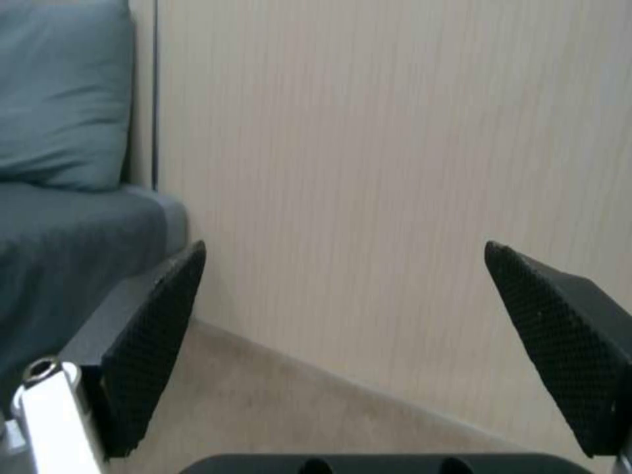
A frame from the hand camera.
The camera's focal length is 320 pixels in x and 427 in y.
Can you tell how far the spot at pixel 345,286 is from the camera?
32.0in.
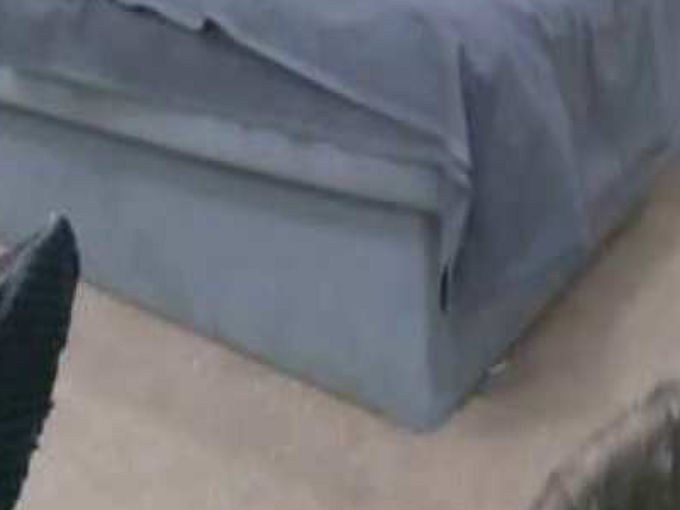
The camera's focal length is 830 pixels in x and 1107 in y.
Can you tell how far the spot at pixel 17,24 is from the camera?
36.7in.
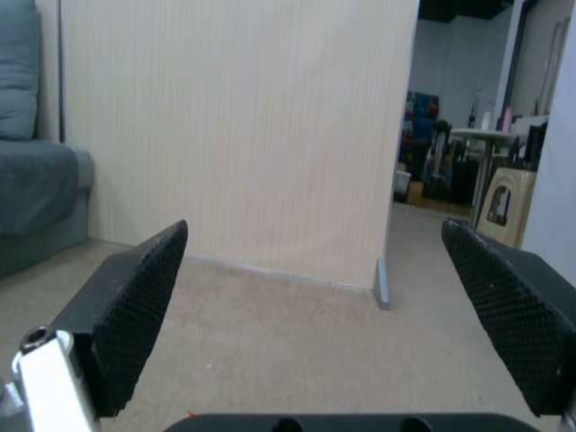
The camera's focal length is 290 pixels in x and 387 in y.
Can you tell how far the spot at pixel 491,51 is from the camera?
210.1in.
